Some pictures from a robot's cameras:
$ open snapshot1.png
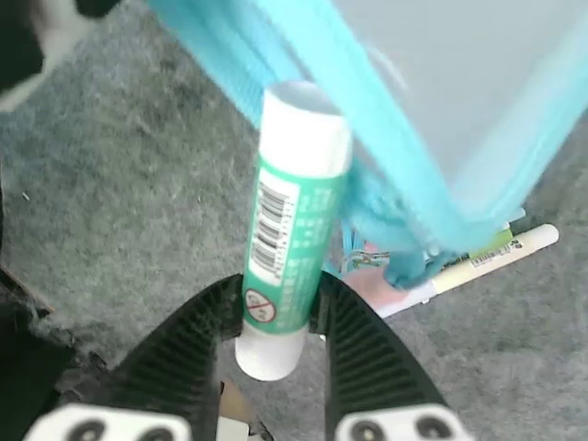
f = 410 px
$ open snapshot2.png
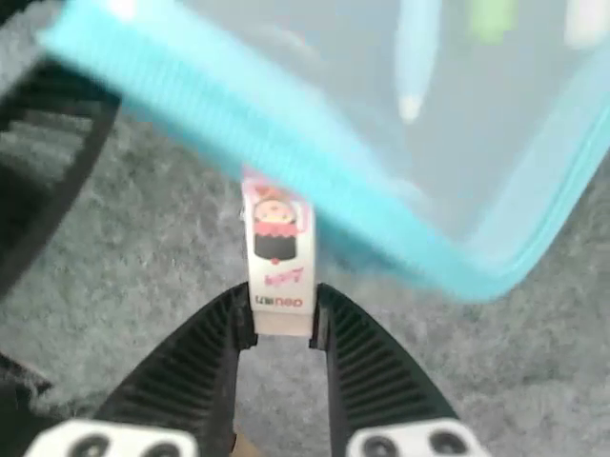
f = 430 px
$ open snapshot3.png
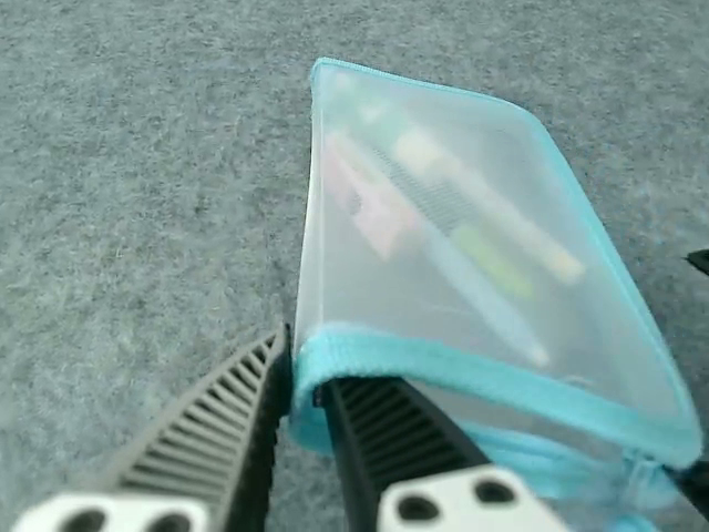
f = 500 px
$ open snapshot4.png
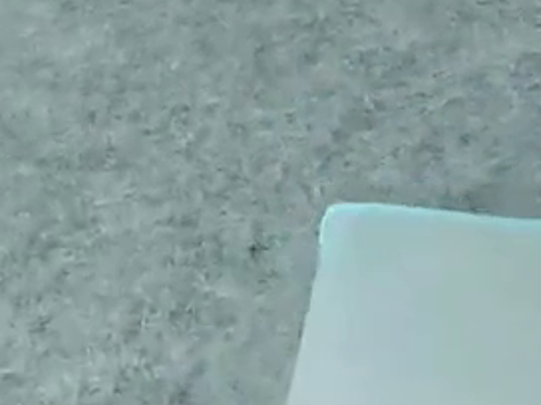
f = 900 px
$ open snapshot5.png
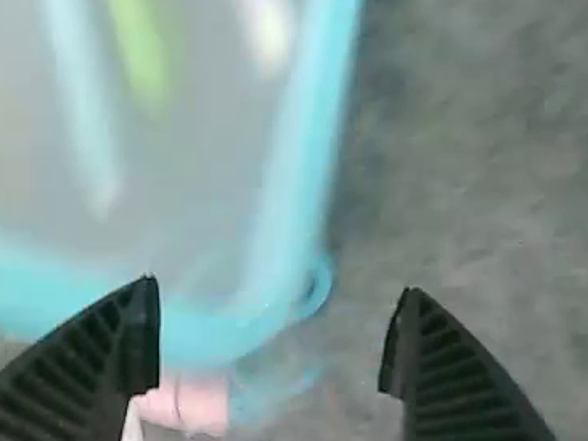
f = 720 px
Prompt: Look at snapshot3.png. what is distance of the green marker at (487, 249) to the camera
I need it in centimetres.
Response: 22.9

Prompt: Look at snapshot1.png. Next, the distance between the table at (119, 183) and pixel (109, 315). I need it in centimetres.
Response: 8.5

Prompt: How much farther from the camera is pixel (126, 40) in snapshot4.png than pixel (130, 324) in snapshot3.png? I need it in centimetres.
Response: 13.0

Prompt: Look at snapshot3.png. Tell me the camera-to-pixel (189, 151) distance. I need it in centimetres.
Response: 25.9

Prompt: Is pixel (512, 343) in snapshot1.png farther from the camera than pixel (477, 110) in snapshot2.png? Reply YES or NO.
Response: YES

